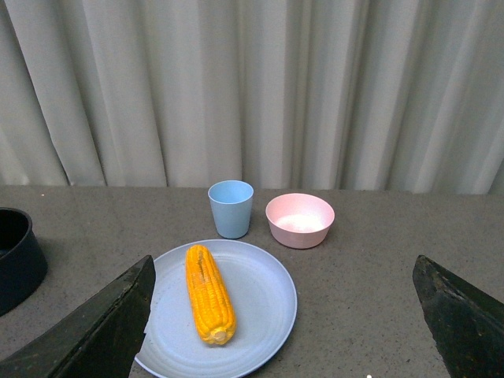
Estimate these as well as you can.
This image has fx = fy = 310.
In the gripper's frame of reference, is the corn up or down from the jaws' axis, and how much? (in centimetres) 23.1cm down.
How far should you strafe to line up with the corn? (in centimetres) 5.8cm left.
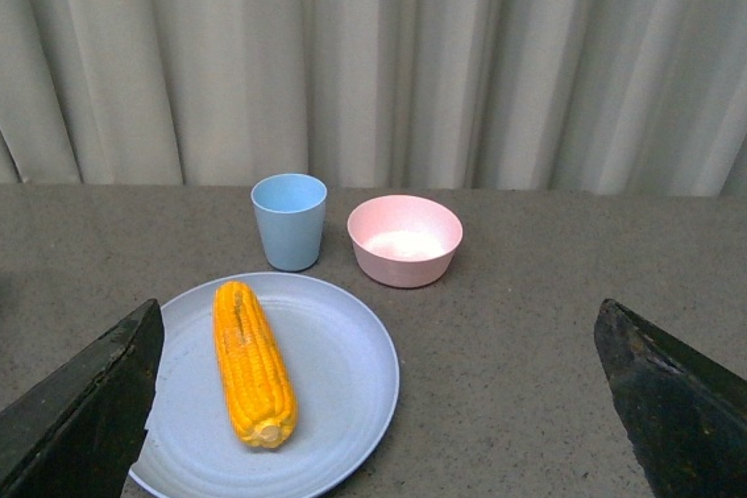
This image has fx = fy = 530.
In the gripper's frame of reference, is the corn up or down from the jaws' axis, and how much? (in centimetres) 23.1cm down.
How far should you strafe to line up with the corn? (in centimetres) 6.1cm left.
